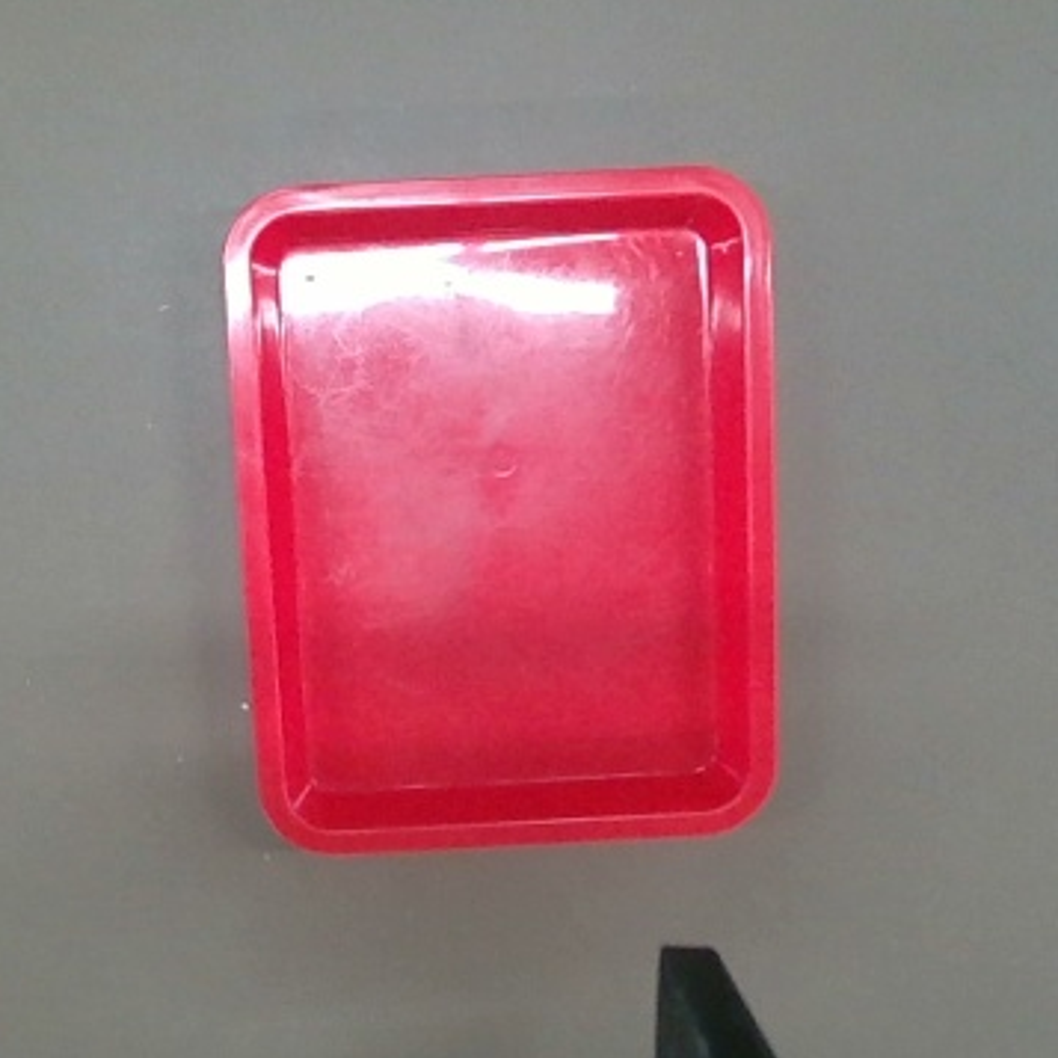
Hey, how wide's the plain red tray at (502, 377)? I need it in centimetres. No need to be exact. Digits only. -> 26
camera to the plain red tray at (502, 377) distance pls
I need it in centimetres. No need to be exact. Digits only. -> 59
